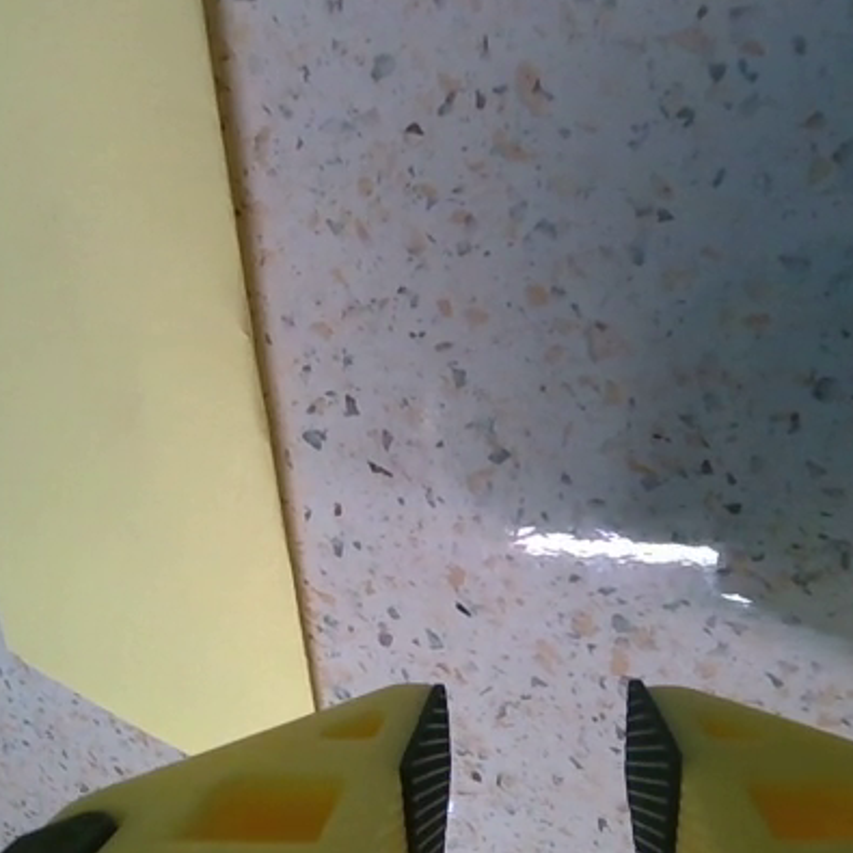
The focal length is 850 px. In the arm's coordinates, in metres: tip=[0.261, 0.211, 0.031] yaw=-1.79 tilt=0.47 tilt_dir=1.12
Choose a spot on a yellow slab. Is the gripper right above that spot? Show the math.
Yellow slab: at (20, 59)
Where the gripper would land: (618, 613)
Offset right in the image: about -0.098 m
Offset up in the image: about 0.072 m
Image right, in the arm's axes = (cos(yaw), sin(yaw)) = (cos(-1.79), sin(-1.79)) = (-0.217, -0.976)
Image up, in the arm's axes = (-sin(yaw), cos(yaw)) = (0.976, -0.217)
Move = offset right * image right + offset up * image up = -0.098 * (-0.217, -0.976) + 0.072 * (0.976, -0.217) = (0.092, 0.080) m
New position = tip + move = (0.261, 0.211) + (0.092, 0.080) = (0.353, 0.291) m
Distance to move = sqrt(0.092^2 + 0.080^2) = 0.122 m
Lined up (within 0.02 m)? 0.122 >= 0.02, so no
